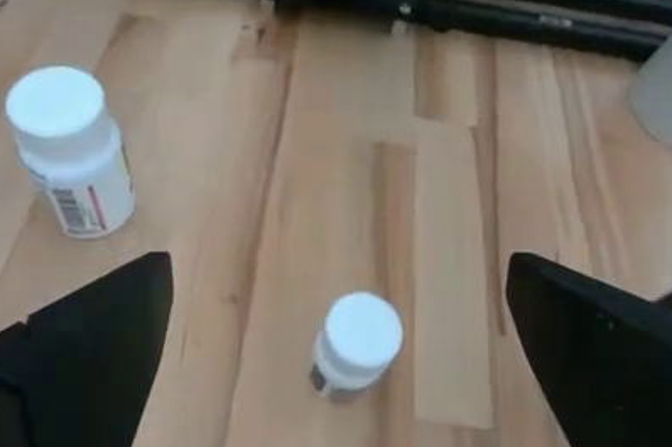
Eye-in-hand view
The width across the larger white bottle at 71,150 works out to 1.8 inches.
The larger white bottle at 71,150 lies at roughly 10.0 inches from the camera.
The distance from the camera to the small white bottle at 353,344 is 9.0 inches.
